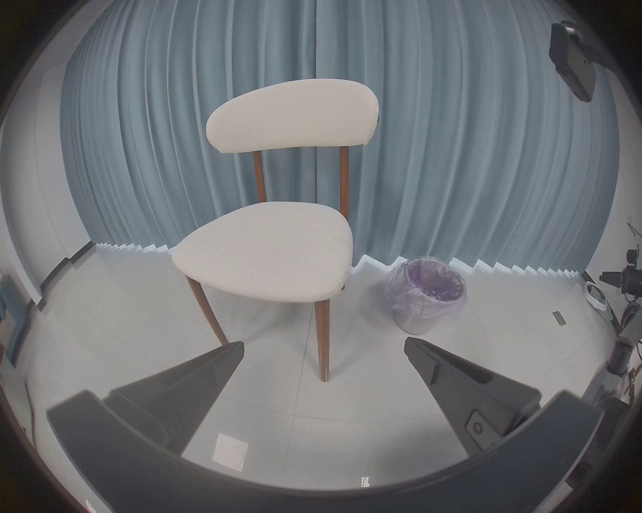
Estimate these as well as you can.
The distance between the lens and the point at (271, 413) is 402 millimetres.
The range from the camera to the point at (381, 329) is 644 millimetres.
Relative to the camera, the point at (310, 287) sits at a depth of 247 millimetres.
